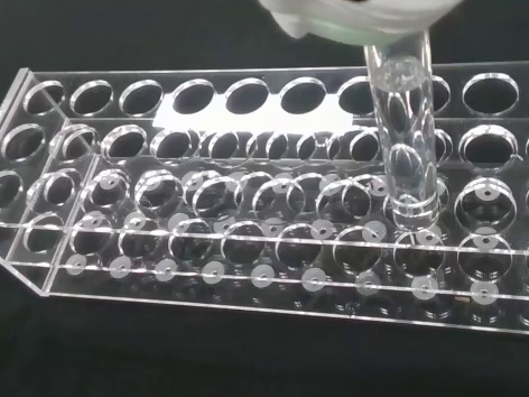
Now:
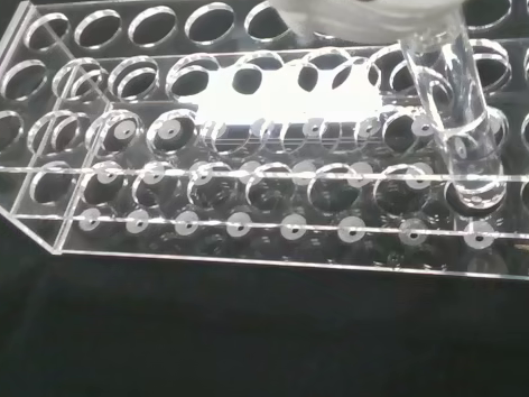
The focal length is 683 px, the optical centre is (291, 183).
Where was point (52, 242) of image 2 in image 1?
[40, 285]
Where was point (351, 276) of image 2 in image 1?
[313, 322]
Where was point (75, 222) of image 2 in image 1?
[63, 269]
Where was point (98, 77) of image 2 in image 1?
[91, 141]
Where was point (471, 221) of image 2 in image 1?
[417, 277]
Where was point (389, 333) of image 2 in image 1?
[345, 374]
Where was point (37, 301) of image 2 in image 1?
[26, 340]
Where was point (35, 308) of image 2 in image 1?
[24, 347]
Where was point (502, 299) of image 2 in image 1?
[443, 346]
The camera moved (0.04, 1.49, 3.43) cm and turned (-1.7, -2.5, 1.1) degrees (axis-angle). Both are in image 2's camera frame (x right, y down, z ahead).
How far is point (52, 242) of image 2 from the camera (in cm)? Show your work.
Same point in image 1: (40, 285)
Lens distortion: small
Corrected for the turn = (40, 285) rotated by (1.7, 2.5, -1.1) degrees = (76, 267)
Parallax in y = 267 - 242 = 25 px
Pixels from centre = 267 - 183 = 84 px
Depth = (focal length × move down - pixels from centre × move ahead) / parallax = (683 × 1.49 - 84 × 3.43) / 25 = (1017.67 - 288.12) / 25 = 729.55 / 25 = 29.2 cm
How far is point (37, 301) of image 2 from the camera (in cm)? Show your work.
Same point in image 1: (26, 340)
Lens distortion: small
Corrected for the turn = (26, 340) rotated by (1.7, 2.5, -1.1) degrees = (64, 321)
Parallax in x = 64 - 37 = 27 px
Pixels from centre = 64 - 291 = -227 px
Depth = (focal length × move right - pixels from centre × move ahead) / parallax = (683 × 0.04 - (-227) × 3.43) / 27 = (27.32 - (-778.61)) / 27 = 805.93 / 27 = 29.8 cm
